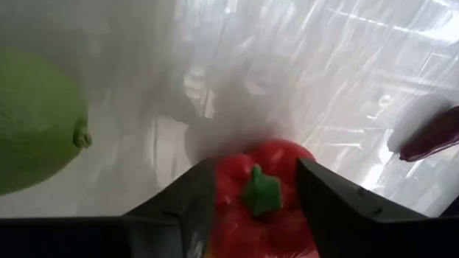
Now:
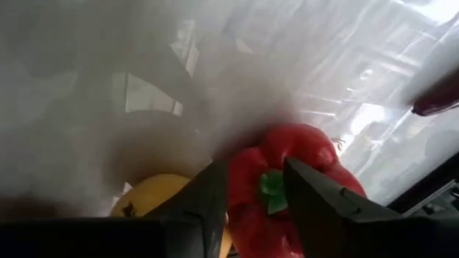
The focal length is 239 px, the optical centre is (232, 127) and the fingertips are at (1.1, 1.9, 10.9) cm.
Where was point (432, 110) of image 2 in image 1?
[416, 157]
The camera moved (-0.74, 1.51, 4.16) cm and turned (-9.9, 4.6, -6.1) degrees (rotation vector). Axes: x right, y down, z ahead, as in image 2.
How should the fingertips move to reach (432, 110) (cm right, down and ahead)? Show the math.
Same point in image 1: (416, 157)
Lens distortion: small
Corrected for the turn = (416, 157) rotated by (9.9, -4.6, 6.1) degrees = (383, 132)
Shift in x = 383 - 432 = -49 px
Pixels from centre = 383 - 232 = 151 px
Depth = (focal length · move right - pixels from centre · move ahead) / shift = (239 · (-0.74) - 151 · 4.16) / (-49) = (-176.86 - 628.16) / (-49) = -805.02 / (-49) = 16.4 cm
Right of the camera ≈ 13.9 cm
Down from the camera ≈ -1.1 cm
Offset = (right, down, depth) - fingertips = (13.9, -1.1, 16.4) - (1.1, 1.9, 10.9) = (12.8, -3.0, 5.5) cm
Between the fingers? no
